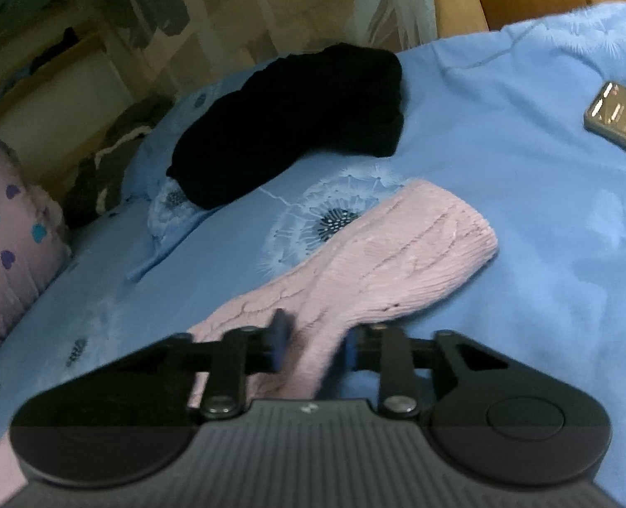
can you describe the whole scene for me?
a black and grey gripper reaches over a bed with a blue cover printed with dandelions. a pink cable-knit item lies in front of it, with a bunched-up black cloth further back. there's a pink pillow-like thing with colourful hearts on the left and a small device with buttons near the right edge.
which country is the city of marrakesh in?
morocco
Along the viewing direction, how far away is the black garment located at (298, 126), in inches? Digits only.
12.3
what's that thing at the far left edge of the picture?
it looks like a pink pillow or cushion with purple and blue hearts on it.
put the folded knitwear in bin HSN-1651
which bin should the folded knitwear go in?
bin HSN-1651
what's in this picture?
a robot gripper is held over a bed where some pieces of clothing or fabric are lying on a blue floral cover.
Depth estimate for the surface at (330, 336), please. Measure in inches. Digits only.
4.5
